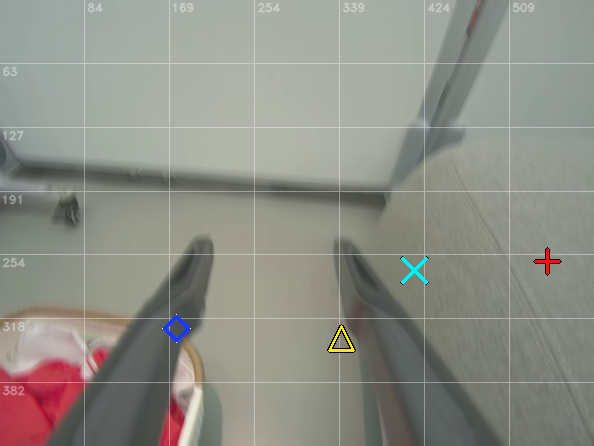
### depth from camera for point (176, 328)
7cm.

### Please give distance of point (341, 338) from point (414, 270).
26cm.

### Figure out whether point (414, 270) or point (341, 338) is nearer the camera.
Point (414, 270).

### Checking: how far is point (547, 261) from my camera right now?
23cm.

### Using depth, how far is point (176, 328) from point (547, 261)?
26cm.

